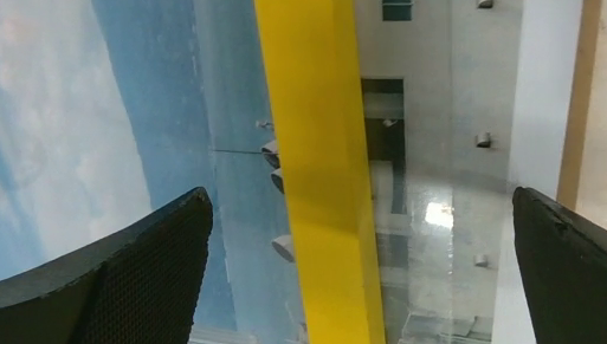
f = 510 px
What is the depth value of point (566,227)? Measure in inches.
4.4
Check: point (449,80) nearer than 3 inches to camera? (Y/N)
N
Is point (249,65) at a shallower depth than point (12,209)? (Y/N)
Y
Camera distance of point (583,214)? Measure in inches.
5.7
